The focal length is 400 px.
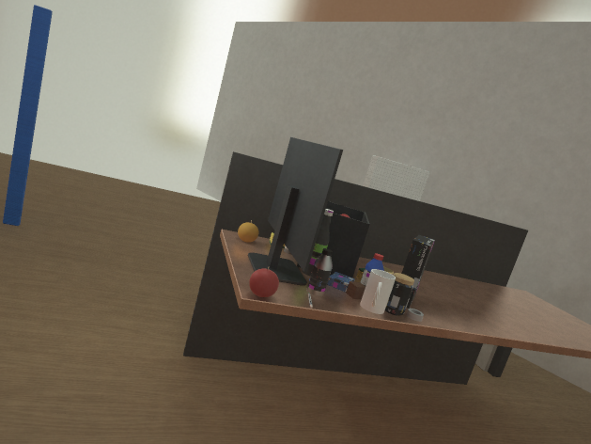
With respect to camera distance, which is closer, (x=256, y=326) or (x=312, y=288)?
(x=312, y=288)

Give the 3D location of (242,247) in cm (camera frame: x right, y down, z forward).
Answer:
(-19.2, 9.4, 146.8)

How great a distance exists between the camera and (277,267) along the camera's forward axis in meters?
1.325

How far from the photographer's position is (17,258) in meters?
2.387

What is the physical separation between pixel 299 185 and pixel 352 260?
33.9 centimetres

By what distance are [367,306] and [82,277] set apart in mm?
1896

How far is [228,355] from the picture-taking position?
1954 mm

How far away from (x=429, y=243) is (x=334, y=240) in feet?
1.044

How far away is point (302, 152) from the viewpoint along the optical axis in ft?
4.313

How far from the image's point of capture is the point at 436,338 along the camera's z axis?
88.83 inches

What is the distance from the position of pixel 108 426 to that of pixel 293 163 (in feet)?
3.620

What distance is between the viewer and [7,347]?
63.80 inches

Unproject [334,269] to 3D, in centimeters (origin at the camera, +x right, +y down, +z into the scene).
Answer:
(13.6, 16.7, 141.6)

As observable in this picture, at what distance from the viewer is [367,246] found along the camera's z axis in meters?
1.995

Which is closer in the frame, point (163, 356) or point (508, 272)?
point (163, 356)

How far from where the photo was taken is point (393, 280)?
1184 millimetres

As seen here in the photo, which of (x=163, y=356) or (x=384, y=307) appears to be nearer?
(x=384, y=307)
